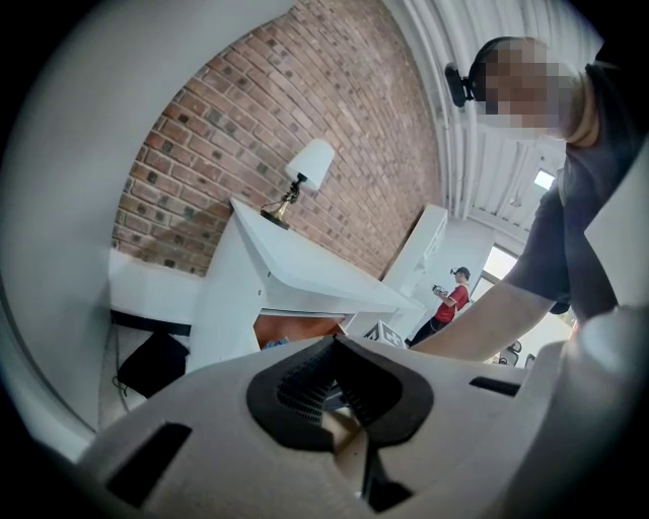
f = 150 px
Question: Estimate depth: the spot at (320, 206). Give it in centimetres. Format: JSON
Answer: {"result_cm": 84.1}

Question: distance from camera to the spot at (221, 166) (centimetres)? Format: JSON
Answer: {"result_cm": 45.9}

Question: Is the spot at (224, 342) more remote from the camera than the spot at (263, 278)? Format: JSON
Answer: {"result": true}

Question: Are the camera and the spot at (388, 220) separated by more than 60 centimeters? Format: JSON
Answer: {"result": true}

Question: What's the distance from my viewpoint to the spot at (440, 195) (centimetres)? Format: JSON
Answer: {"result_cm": 206.5}

